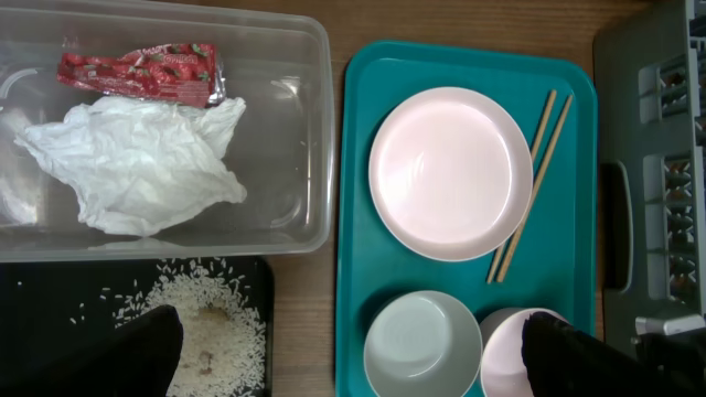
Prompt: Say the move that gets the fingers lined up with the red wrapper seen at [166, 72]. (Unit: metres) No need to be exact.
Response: left 0.17 and up 0.03

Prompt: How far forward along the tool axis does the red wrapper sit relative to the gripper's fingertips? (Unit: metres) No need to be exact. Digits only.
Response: 0.27

